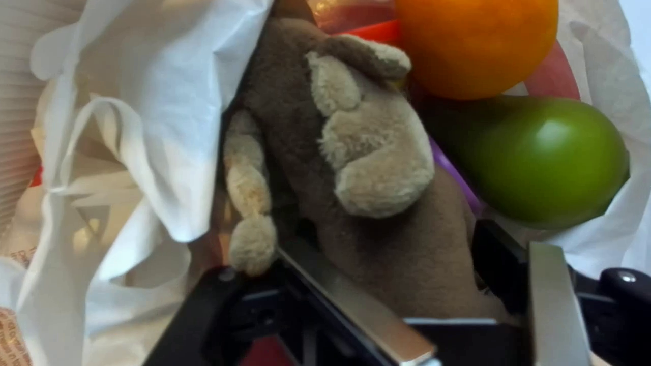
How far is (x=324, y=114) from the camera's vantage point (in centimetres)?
12.6

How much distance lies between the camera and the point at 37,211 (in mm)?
182

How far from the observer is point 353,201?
117mm

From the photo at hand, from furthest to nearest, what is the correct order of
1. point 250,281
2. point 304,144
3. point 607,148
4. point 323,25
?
point 323,25, point 607,148, point 304,144, point 250,281

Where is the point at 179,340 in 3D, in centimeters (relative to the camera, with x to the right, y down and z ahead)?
(-3.2, 3.4, 8.1)

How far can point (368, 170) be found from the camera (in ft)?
0.38

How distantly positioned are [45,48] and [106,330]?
0.09 m

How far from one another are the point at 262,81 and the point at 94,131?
0.185ft

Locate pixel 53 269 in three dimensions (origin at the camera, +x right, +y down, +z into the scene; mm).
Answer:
(-89, 27, 121)

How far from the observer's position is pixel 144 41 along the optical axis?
0.400 feet

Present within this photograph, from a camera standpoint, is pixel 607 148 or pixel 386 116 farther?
pixel 607 148

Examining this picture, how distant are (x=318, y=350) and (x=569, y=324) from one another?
0.198ft

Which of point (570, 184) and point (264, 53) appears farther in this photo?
point (570, 184)

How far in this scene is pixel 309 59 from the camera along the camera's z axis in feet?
0.43

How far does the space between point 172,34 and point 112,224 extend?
66 millimetres

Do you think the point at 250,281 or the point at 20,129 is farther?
the point at 20,129

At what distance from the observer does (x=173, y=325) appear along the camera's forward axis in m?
0.09

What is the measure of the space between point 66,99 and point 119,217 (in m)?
0.04

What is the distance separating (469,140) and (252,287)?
5.07 inches

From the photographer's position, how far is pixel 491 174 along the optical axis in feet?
0.58

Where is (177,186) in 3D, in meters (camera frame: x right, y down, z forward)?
(-0.044, 0.000, 0.111)

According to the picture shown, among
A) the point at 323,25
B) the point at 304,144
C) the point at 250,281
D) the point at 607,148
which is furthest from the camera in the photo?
the point at 323,25

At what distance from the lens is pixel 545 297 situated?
9.5 centimetres
